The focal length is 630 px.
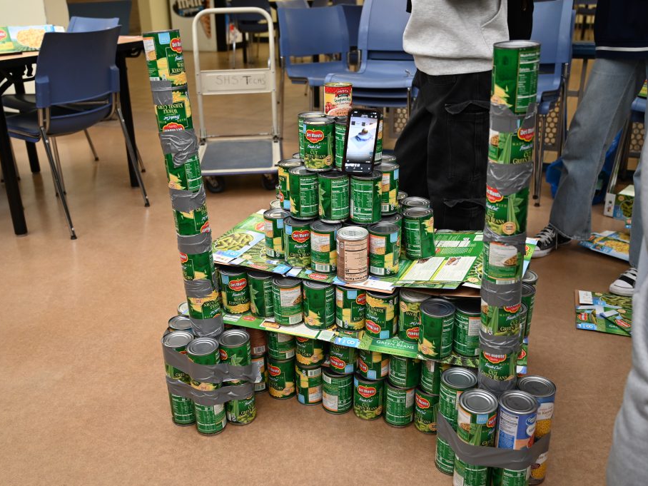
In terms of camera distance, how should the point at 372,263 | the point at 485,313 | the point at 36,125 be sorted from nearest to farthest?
the point at 485,313
the point at 372,263
the point at 36,125

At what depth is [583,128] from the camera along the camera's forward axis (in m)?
2.47

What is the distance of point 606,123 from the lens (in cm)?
243

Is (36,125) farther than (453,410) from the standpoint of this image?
Yes

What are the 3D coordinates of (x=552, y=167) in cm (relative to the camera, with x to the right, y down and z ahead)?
(109, -36, 301)

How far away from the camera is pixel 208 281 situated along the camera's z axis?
1.72m

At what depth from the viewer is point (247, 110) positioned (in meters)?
5.69

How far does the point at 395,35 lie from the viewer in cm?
374

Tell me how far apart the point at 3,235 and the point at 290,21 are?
6.86ft

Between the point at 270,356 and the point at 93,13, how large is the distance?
227 inches

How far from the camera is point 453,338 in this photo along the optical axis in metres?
1.67

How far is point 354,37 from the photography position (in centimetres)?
534

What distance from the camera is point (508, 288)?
1.44 m

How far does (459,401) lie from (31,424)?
1.24 m

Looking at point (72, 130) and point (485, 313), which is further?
point (72, 130)

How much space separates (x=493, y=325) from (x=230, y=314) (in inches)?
31.3

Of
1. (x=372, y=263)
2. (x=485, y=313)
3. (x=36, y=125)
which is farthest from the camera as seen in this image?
(x=36, y=125)

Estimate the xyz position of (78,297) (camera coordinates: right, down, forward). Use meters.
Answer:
(-1.00, 0.22, 2.53)

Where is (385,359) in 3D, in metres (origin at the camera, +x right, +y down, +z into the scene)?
(0.18, 0.33, 1.78)

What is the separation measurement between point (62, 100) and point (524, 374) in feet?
8.02

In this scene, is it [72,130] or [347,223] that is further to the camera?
[72,130]

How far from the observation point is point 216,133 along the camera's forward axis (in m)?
4.81

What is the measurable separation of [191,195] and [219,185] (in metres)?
2.05
